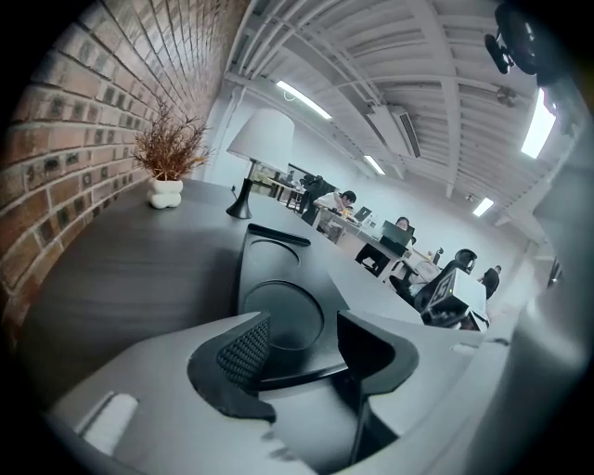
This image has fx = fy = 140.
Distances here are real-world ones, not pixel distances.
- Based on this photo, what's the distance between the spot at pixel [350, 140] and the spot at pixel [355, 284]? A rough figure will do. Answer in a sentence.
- Measured in 3D, the distance from the spot at pixel [350, 140] to the spot at pixel [355, 284] is 4.5 meters.
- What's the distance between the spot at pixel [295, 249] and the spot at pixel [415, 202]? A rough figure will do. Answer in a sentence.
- The straight-line distance between the spot at pixel [295, 249] and the spot at pixel [415, 202] is 4.9 meters.
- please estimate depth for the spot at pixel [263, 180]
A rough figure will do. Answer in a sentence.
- The spot at pixel [263, 180] has a depth from the camera of 3.9 meters.
